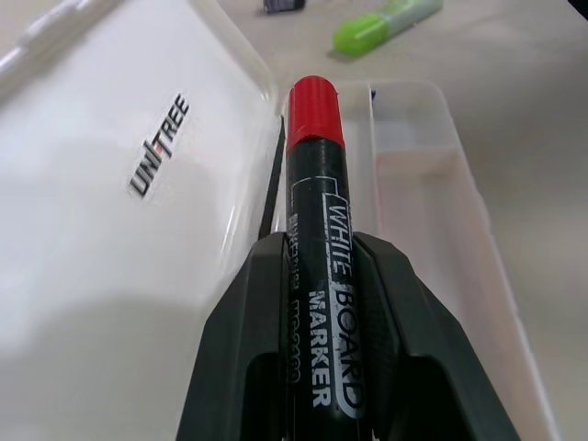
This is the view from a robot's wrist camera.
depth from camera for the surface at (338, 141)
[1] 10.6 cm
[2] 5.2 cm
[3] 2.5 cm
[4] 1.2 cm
1
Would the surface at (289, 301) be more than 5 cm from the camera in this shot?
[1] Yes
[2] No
1
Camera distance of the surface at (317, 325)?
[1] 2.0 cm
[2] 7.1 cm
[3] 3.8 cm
2
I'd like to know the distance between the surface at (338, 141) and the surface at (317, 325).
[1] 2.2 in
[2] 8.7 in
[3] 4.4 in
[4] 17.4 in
1
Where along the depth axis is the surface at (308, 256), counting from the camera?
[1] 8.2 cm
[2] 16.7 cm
1
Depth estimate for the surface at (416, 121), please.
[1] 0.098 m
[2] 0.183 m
2
